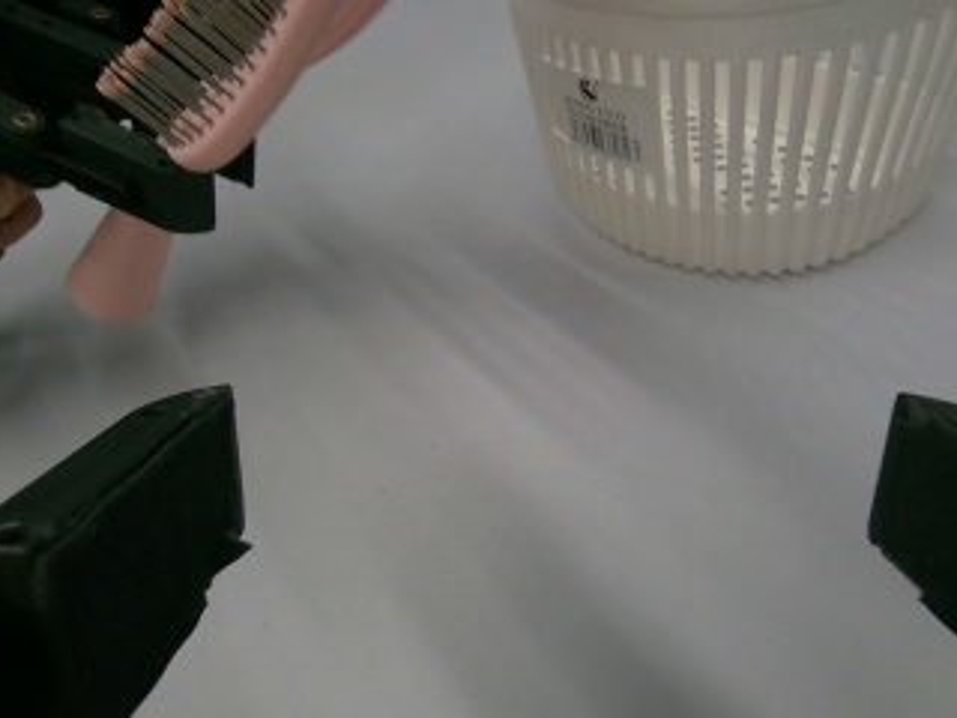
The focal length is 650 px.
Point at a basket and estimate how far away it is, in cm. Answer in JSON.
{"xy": [749, 118], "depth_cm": 18.1}
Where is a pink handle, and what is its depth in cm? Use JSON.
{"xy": [118, 267], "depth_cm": 23.4}
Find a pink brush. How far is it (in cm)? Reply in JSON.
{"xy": [201, 82], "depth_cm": 15.3}
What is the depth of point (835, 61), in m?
0.163
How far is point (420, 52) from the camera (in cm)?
40.8
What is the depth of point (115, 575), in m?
0.063
